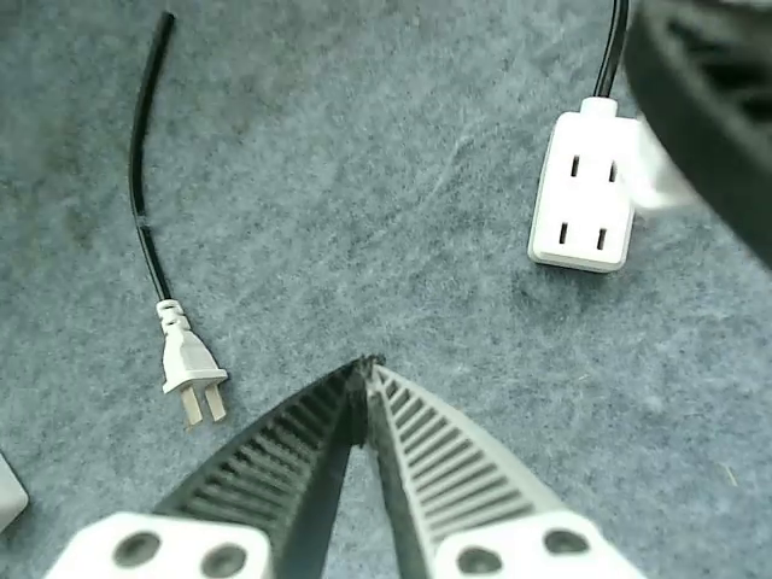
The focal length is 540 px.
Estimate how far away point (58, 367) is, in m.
0.243
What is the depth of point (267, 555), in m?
0.068
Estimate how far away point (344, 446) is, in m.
0.110
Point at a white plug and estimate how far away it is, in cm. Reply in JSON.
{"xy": [583, 216], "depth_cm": 17.6}
